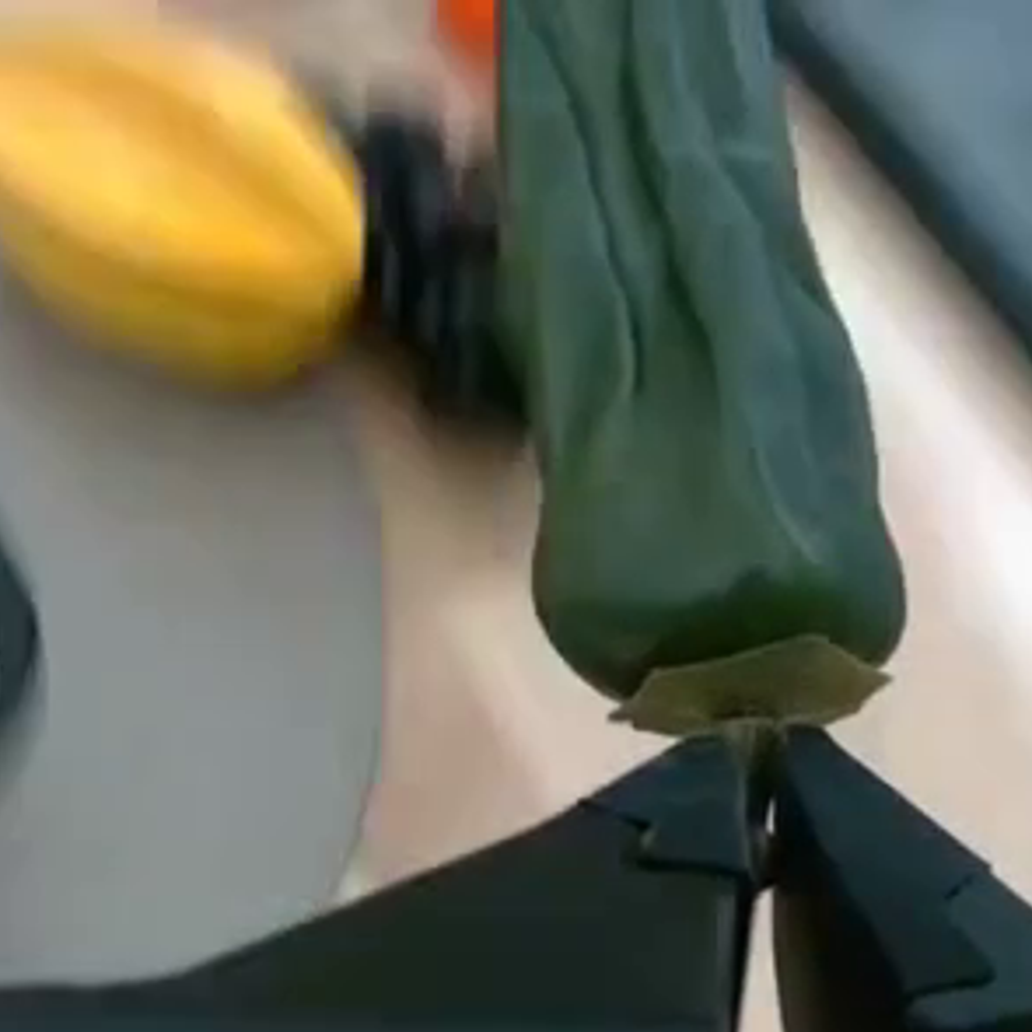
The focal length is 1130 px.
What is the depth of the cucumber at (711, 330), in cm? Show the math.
True size ≈ 3.8 cm
Edge pixels: (512, 356), (838, 315)
Size in pixels = √((838 - 512)² + (356 - 315)²) = 329 px
Depth = focal length · true size / size in pixels = 1130 · 3.8 / 329 = 13.1 cm
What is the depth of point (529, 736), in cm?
27.3
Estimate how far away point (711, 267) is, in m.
0.125
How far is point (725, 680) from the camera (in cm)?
11.7
